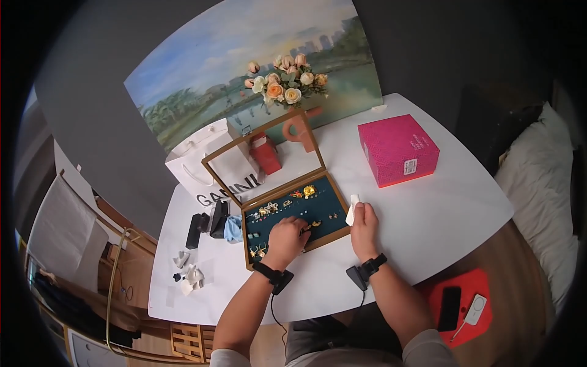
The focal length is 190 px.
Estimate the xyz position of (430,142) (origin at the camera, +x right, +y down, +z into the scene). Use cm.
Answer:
(41.3, -16.0, 47.6)

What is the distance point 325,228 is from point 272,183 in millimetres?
330

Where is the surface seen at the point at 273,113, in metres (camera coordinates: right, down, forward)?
(-0.127, -0.377, 0.837)

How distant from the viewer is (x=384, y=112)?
32.17 inches

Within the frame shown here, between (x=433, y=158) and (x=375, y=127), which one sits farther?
(x=375, y=127)

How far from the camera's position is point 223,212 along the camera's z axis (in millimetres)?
727

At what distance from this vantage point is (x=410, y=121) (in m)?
0.556

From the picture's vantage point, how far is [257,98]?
0.773 m

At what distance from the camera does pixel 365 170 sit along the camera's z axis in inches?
25.26

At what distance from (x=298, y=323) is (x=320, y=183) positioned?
0.562 meters

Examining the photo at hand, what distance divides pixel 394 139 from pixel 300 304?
56.2cm

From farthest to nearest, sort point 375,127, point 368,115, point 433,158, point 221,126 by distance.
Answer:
point 368,115 → point 221,126 → point 375,127 → point 433,158

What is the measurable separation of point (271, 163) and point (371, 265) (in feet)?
1.915

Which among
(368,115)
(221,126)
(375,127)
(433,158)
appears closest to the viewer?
(433,158)

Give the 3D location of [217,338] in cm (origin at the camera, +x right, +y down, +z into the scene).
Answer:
(-17.0, 30.1, 26.8)

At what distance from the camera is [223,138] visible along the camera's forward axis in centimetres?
57.4

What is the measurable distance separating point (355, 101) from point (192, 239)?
1.020m

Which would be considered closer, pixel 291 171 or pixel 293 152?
pixel 291 171

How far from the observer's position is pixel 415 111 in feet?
2.451

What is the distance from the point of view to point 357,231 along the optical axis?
1.363 ft

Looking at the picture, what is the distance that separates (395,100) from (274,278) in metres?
1.032

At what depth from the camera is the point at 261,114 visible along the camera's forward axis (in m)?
0.832
